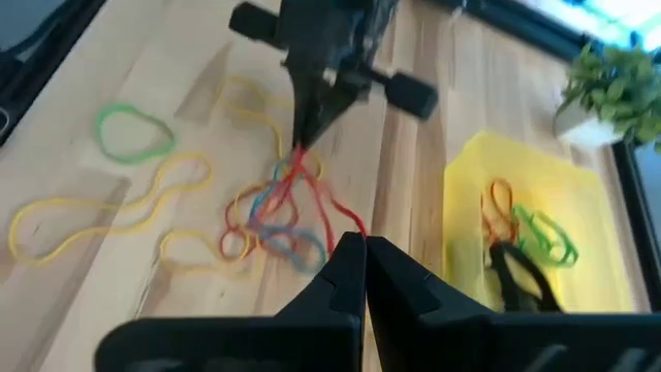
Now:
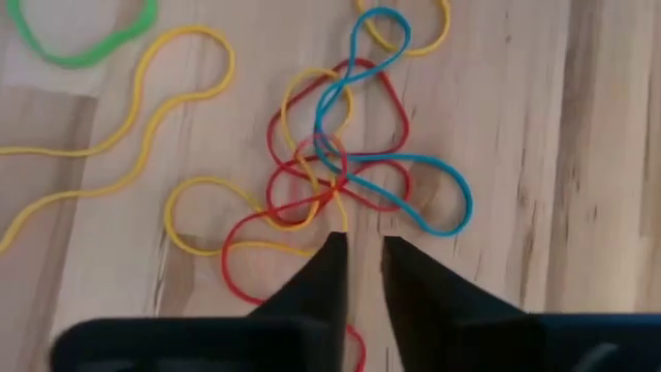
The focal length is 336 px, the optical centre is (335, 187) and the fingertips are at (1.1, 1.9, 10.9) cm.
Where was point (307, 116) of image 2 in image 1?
[248, 205]
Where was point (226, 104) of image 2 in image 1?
[204, 195]
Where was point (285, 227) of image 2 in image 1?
[227, 262]
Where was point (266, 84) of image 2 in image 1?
[227, 187]
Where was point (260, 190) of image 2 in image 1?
[216, 240]
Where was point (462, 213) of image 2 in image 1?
[320, 263]
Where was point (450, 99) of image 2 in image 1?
[320, 207]
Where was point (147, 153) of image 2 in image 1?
[155, 213]
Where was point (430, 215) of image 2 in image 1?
[304, 262]
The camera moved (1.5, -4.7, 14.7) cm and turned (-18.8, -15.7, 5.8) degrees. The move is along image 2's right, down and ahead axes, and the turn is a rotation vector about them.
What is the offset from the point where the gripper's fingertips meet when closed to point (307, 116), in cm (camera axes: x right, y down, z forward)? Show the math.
Match in image 1: (248, 205)
Lens distortion: small
Corrected for the turn = (248, 205) rotated by (18.8, 15.7, -5.8) degrees = (338, 97)
Shift in x = 338 - 307 = 31 px
Pixels from centre = 338 - 335 = 3 px
Depth = (focal length × move right - pixels from centre × move ahead) / shift = (336 × 1.5 - 3 × 14.7) / 31 = (504 - 44.1) / 31 = 459.9 / 31 = 14.8 cm
Right of the camera = (x - centre x) × depth / focal length = (307 - 335) × 14.8 / 336 = -1.2 cm
Down from the camera = (y - centre y) × depth / focal length = (116 - 187) × 14.8 / 336 = -3.1 cm
Offset = (right, down, depth) - fingertips = (-1.2, -3.1, 14.8) - (1.1, 1.9, 10.9) = (-2.3, -5.0, 3.9) cm
Between the fingers? no
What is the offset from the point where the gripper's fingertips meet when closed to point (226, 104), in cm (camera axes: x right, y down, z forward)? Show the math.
Match in image 1: (204, 195)
Lens distortion: small
Corrected for the turn = (204, 195) rotated by (18.8, 15.7, -5.8) degrees = (295, 93)
Shift in x = 295 - 226 = 69 px
Pixels from centre = 295 - 335 = -40 px
Depth = (focal length × move right - pixels from centre × move ahead) / shift = (336 × 1.5 - (-40) × 14.7) / 69 = (504 - (-588)) / 69 = 1092 / 69 = 15.8 cm
Right of the camera = (x - centre x) × depth / focal length = (226 - 335) × 15.8 / 336 = -5.1 cm
Down from the camera = (y - centre y) × depth / focal length = (104 - 187) × 15.8 / 336 = -3.9 cm
Offset = (right, down, depth) - fingertips = (-5.1, -3.9, 15.8) - (1.1, 1.9, 10.9) = (-6.2, -5.8, 4.9) cm
Between the fingers? no
